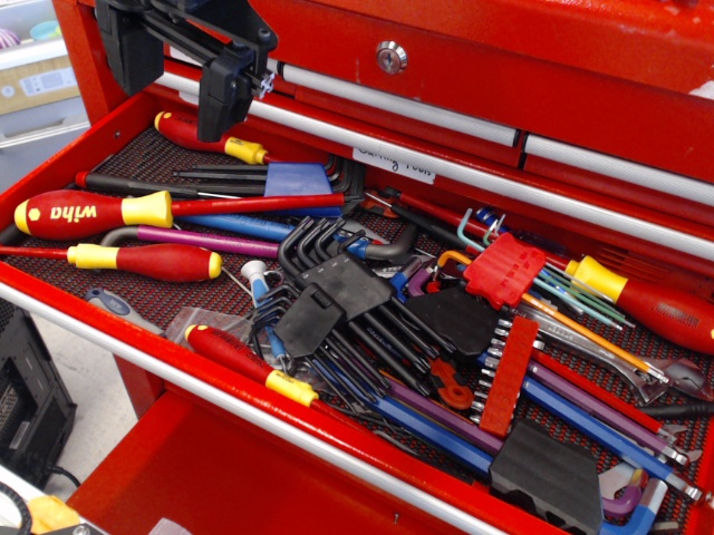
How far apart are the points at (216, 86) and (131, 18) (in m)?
0.058
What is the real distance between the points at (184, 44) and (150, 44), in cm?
4.0
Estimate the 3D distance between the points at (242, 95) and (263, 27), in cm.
3.4
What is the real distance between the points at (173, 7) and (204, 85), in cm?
3.4
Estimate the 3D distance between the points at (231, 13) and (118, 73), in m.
0.076
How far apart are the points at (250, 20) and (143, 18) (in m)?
0.056
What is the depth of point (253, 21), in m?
0.284
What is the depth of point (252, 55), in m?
0.294
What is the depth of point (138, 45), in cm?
32.4
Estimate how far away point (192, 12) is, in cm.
28.0
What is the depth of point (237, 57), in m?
0.287
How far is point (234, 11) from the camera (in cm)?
28.6
